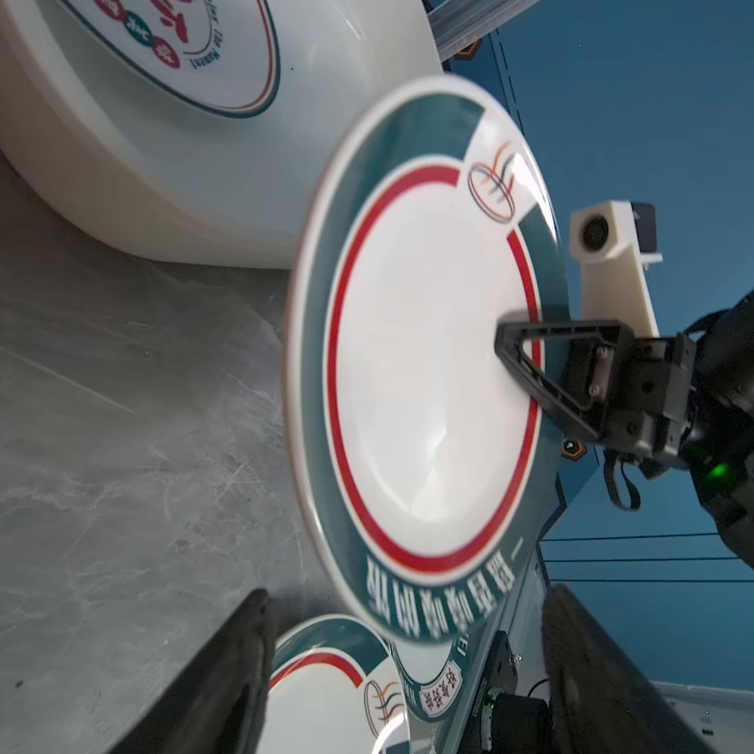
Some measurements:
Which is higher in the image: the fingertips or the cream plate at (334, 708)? In the image, the fingertips appear higher than the cream plate at (334, 708).
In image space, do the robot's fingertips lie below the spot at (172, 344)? Yes.
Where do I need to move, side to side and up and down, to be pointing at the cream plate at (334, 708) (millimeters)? Just 49 millimetres left and 234 millimetres down.
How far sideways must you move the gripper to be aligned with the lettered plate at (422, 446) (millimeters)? 7 millimetres right or so.
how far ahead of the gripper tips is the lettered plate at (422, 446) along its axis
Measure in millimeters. I'd say 85 millimetres.
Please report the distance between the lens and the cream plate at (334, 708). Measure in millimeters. 288 millimetres or so.
